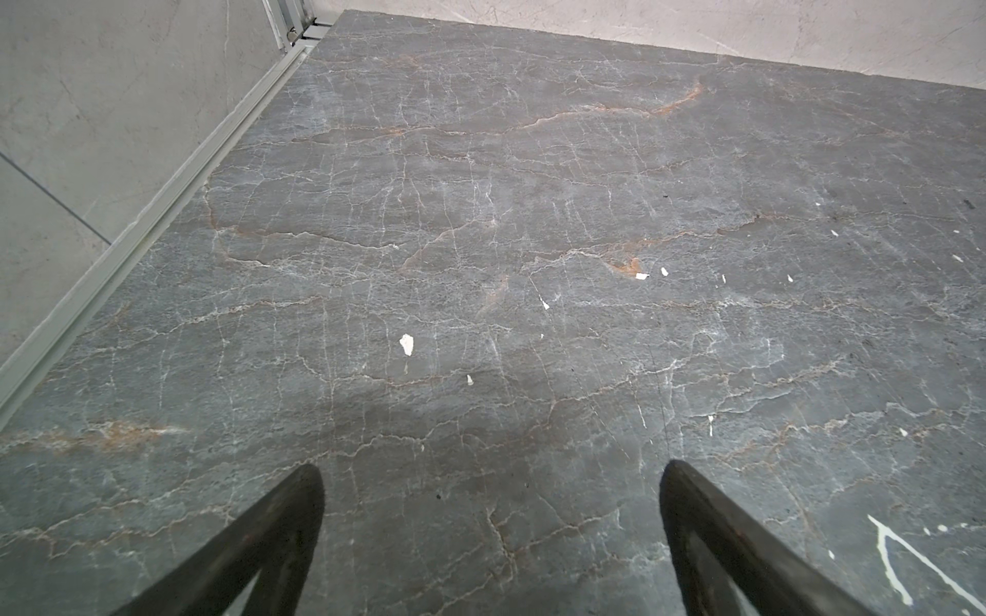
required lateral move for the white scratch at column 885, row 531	right
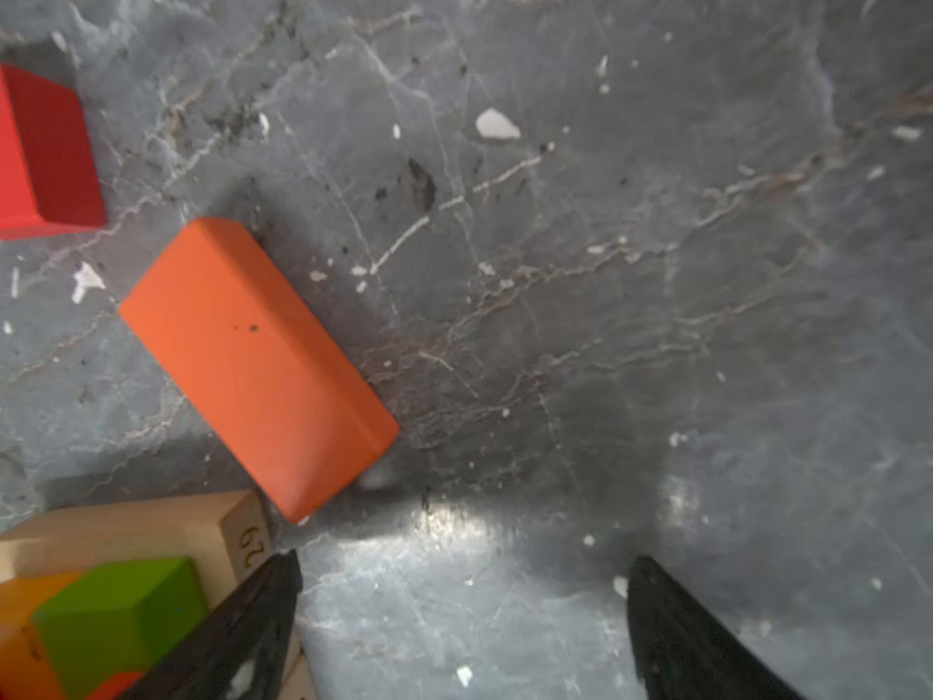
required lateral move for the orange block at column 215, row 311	left
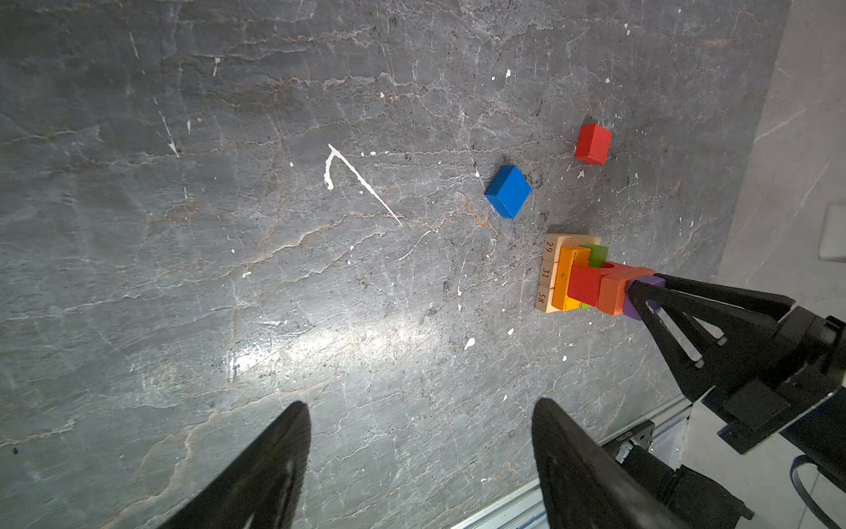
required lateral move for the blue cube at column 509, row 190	right
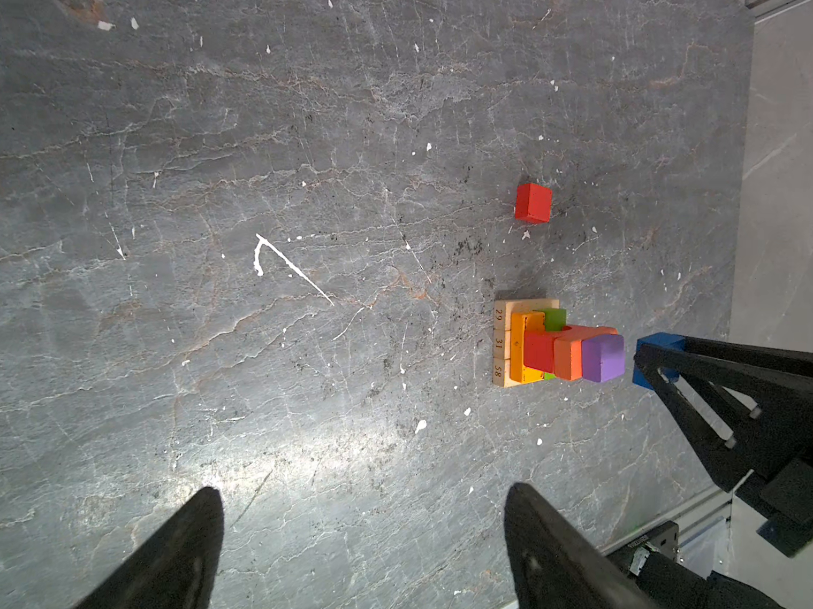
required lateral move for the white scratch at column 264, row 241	left
